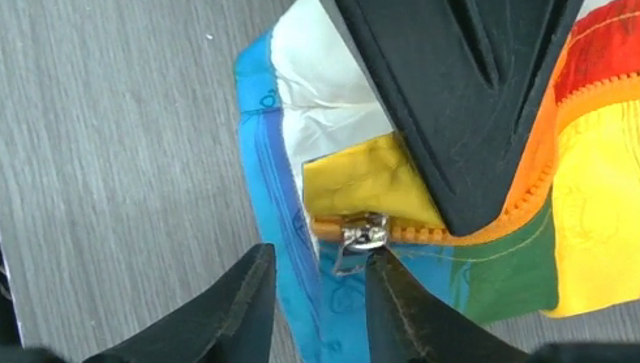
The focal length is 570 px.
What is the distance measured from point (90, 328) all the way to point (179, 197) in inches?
2.70

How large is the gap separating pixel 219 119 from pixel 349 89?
0.069m

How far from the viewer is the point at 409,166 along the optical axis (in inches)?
5.10

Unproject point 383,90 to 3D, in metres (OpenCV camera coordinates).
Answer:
(0.013, -0.018, 0.115)

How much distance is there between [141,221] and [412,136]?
0.545 feet

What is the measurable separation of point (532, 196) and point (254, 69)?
0.143 metres

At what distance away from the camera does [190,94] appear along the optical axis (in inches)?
10.09

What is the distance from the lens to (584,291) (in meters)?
0.202

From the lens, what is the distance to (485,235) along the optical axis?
0.152 metres

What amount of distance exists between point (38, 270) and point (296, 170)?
4.76 inches

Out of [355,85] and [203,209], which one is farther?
[203,209]

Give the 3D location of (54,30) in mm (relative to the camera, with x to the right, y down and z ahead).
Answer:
(-118, -67, 251)

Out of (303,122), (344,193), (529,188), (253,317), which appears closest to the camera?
(253,317)

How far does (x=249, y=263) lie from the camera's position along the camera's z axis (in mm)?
129

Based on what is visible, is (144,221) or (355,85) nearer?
(355,85)

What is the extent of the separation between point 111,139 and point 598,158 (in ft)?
0.653

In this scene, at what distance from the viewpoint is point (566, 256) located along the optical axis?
0.197 m

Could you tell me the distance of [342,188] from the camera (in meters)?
0.129

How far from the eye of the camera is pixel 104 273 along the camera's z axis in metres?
0.249

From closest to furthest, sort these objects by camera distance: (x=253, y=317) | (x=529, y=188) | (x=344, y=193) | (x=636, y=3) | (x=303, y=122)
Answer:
(x=253, y=317), (x=344, y=193), (x=529, y=188), (x=636, y=3), (x=303, y=122)

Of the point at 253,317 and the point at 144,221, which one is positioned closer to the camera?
the point at 253,317

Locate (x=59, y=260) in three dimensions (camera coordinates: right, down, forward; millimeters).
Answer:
(-114, 35, 247)

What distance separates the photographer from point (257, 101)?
25.0cm
